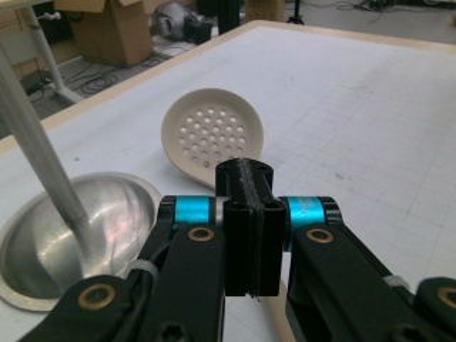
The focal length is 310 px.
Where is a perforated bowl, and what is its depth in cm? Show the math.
Location: (211, 133)
Edges: (172, 159), (251, 106)
Size in the image = sqrt((251 - 172)^2 + (159 - 106)^2) = 95 px
True size ≈ 9.8 cm
Distance = focal length * true size / size in the image = 310 * 9.8 / 95 = 32.0 cm
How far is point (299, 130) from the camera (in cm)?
36.0
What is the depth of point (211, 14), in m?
3.062
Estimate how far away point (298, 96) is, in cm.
42.4
